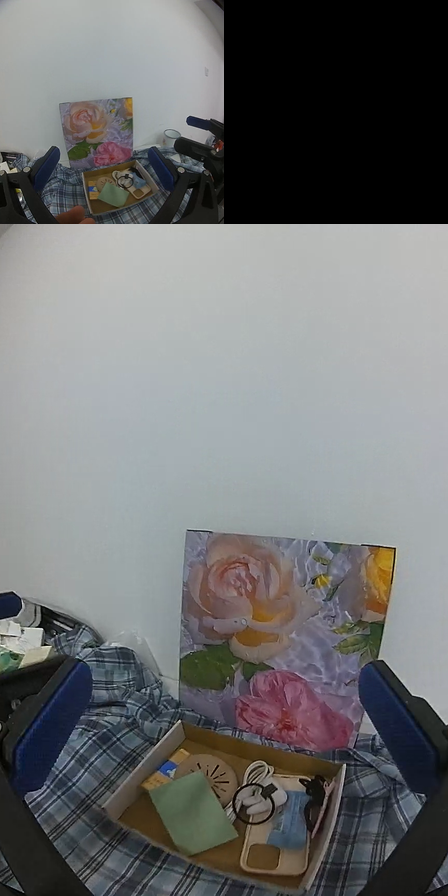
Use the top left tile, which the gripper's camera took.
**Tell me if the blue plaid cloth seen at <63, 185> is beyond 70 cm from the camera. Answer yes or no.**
no

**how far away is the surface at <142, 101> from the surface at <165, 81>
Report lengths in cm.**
20.1 cm

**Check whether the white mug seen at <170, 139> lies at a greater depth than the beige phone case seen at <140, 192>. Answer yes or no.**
yes

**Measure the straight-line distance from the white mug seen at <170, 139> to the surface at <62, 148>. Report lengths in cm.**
53.7 cm

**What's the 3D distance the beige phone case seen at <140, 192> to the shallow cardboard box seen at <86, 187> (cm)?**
19.9 cm

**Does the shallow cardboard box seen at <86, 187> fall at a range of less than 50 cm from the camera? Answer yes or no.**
yes

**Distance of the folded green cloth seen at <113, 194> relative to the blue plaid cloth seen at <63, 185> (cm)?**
19.3 cm

